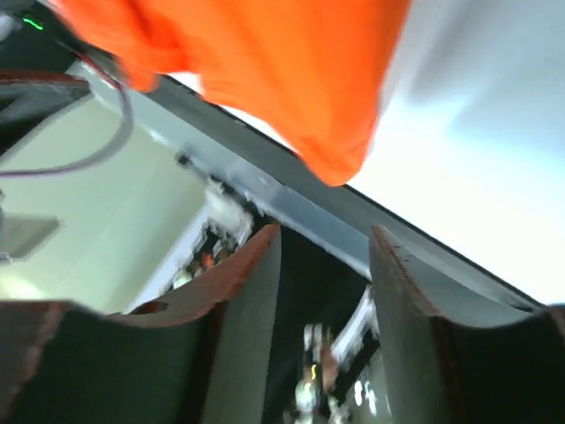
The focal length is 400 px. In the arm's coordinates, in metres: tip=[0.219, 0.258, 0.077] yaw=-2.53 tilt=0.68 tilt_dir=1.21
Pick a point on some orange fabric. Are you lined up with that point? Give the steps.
Orange fabric: at (286, 24)
Spot straight below the gripper: (415, 86)
Error right in the picture ≈ -0.054 m
Error up in the picture ≈ 0.018 m
Picture right, in the arm's axes = (cos(yaw), sin(yaw)) = (cos(-2.53), sin(-2.53)) = (-0.819, -0.574)
Picture up, in the arm's axes = (-sin(yaw), cos(yaw)) = (0.574, -0.819)
Move = error right × picture right + error up × picture up = -0.054 × (-0.819, -0.574) + 0.018 × (0.574, -0.819) = (0.055, 0.016) m
Goal = tip + move = (0.219, 0.258) + (0.055, 0.016) = (0.274, 0.274) m
Distance to move = √(0.055² + 0.016²) = 0.057 m
Lined up (within 0.02 m)? 0.057 ≥ 0.02, so no
